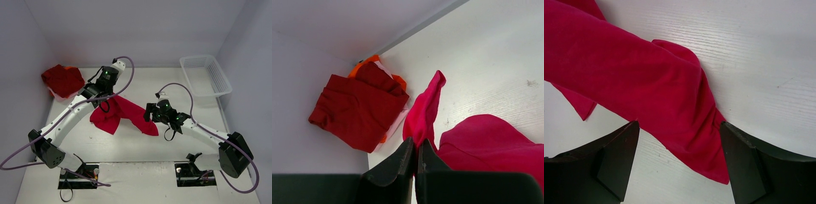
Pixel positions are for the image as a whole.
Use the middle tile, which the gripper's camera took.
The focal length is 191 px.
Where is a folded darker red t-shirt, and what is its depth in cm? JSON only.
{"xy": [357, 109], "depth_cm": 48.6}
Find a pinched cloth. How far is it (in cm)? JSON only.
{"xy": [424, 109], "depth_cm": 14.6}
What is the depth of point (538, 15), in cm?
38.0
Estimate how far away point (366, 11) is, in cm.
49.6
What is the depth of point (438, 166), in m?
0.087
